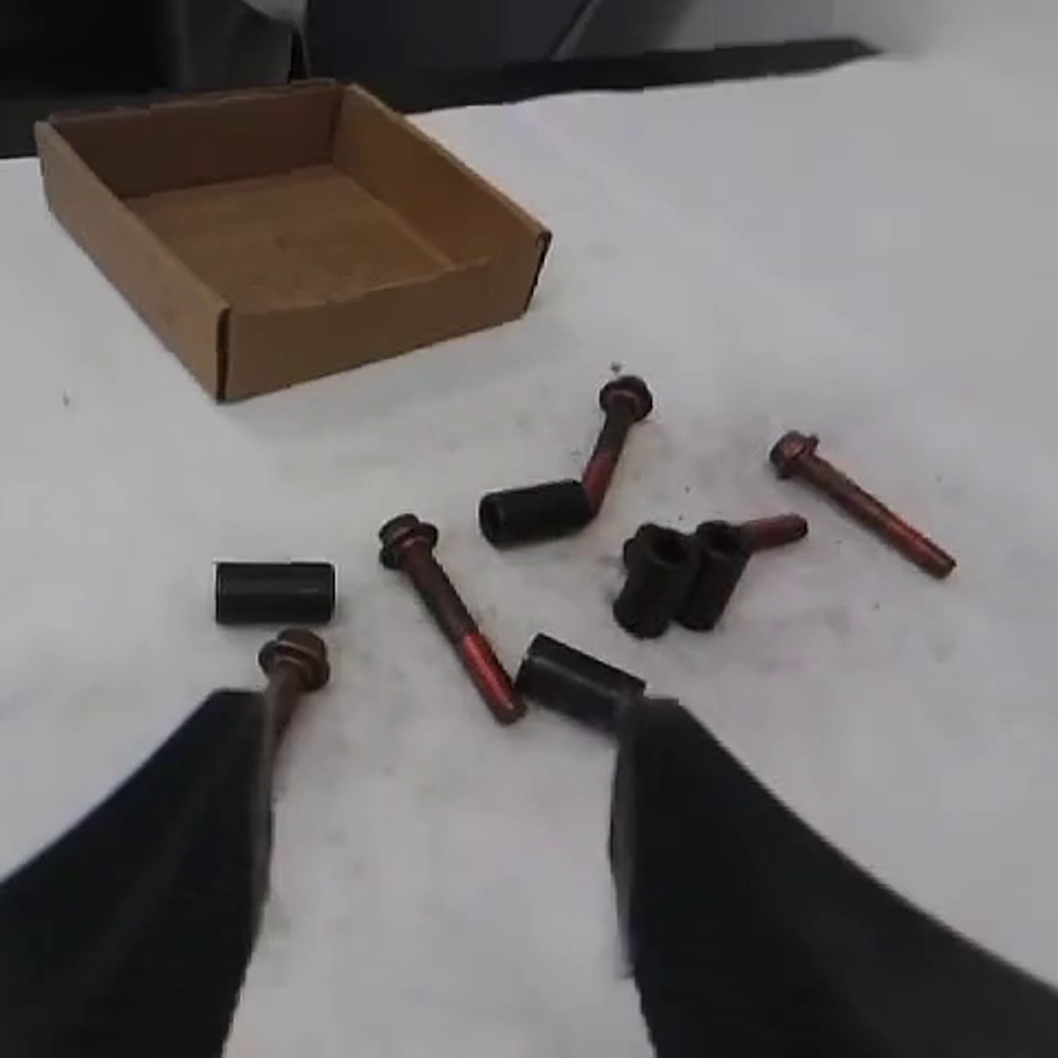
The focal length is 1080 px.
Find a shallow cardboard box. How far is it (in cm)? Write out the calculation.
Position in the image: (369, 320)
Endpoints: (98, 264), (519, 206)
Apparent span = √((519 − 98)² + (264 − 206)²) = 425 px
True span ≈ 17.4 cm
Depth = focal length × true span ÷ apparent span = 1080 × 17.4 ÷ 425 = 44.2 cm
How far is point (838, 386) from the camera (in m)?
0.464
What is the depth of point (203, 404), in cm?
38.5
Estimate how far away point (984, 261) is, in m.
0.585
